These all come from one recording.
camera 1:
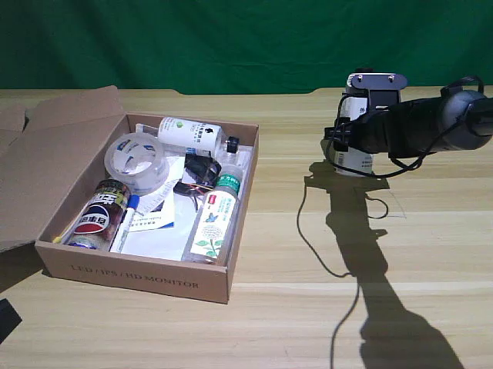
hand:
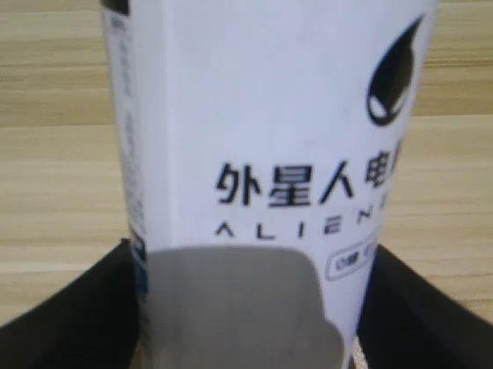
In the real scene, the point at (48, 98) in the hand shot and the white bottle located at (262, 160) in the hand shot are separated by 201mm, point to point.
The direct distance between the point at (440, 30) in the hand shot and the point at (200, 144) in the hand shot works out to 240mm.
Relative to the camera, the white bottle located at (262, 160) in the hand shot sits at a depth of 68mm.
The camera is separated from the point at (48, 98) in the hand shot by 233mm.
